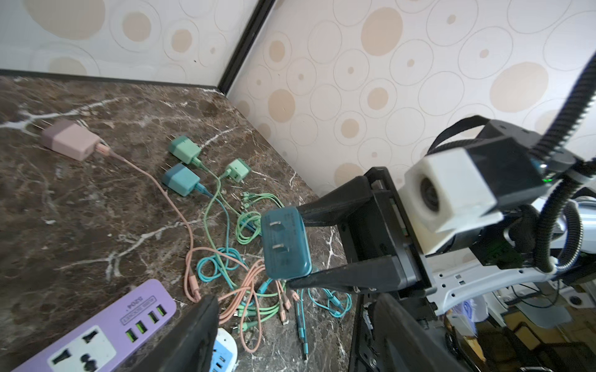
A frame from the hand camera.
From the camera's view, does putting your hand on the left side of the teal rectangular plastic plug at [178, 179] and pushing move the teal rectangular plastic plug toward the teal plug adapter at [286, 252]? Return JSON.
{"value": "yes"}
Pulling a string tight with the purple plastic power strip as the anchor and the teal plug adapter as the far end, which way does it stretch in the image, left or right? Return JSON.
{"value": "right"}
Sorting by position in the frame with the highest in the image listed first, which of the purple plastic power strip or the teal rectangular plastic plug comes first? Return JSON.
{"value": "the teal rectangular plastic plug"}
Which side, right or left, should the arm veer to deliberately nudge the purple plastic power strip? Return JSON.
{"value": "left"}
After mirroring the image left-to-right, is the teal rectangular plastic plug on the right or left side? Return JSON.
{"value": "right"}
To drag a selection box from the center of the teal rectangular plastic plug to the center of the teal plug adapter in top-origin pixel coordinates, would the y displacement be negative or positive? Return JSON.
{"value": "positive"}
